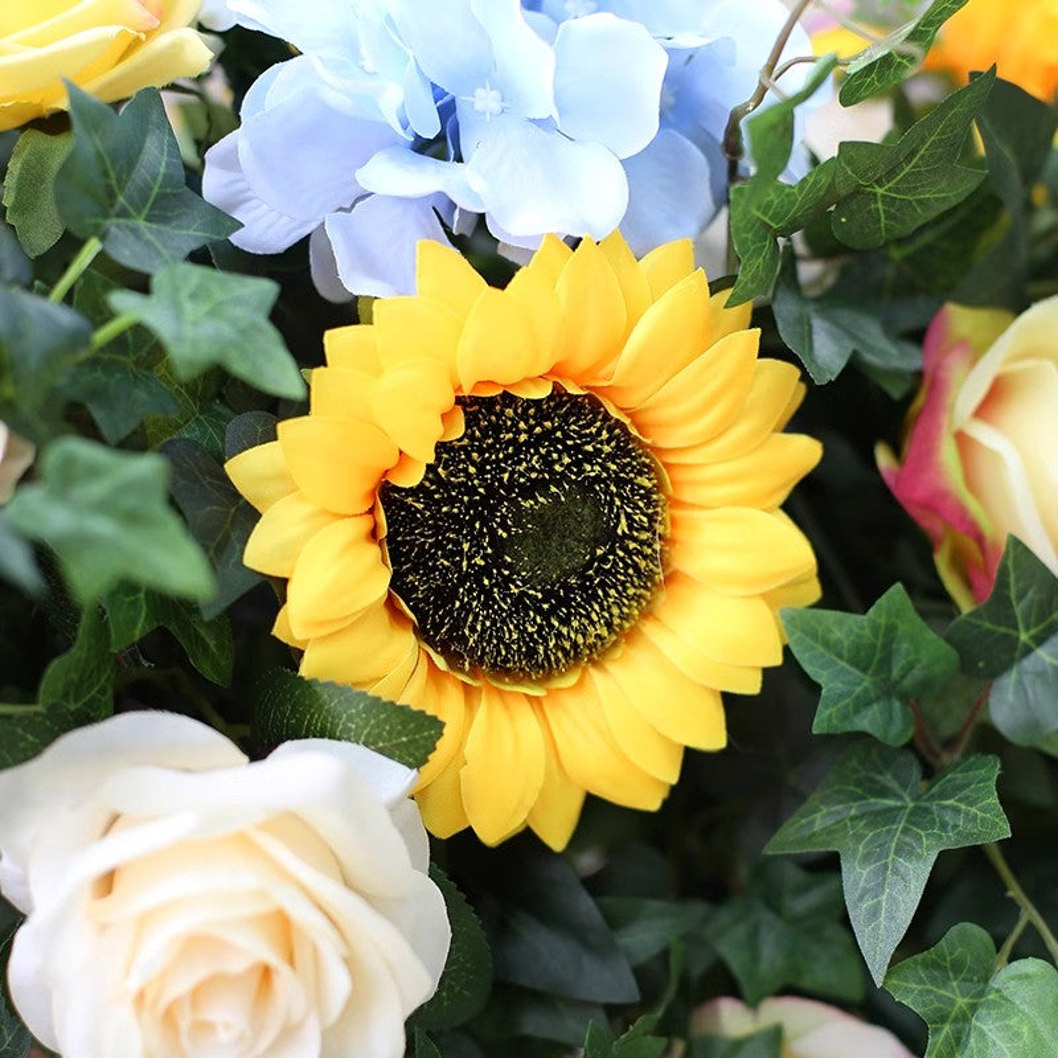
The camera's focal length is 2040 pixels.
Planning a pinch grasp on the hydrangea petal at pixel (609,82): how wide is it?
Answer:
About 0.024 metres
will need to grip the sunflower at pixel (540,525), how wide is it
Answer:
About 0.102 metres
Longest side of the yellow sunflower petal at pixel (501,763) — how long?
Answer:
About 0.026 metres
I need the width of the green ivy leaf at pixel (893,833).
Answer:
About 0.033 metres
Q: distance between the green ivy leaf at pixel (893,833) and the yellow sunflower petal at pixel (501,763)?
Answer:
About 0.068 metres
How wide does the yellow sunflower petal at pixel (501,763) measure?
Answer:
About 0.013 metres
